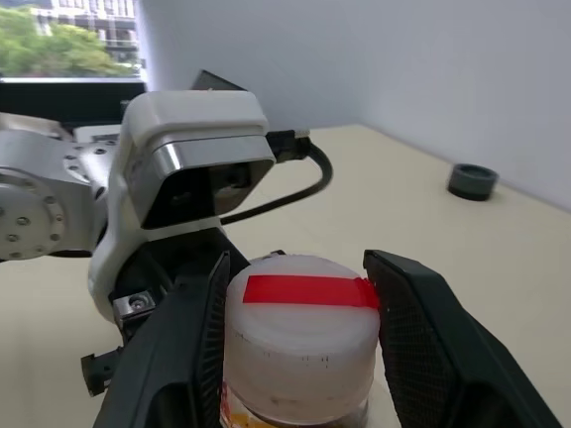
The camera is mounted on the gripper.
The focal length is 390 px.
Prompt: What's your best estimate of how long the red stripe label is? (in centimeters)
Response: 3.2 centimetres

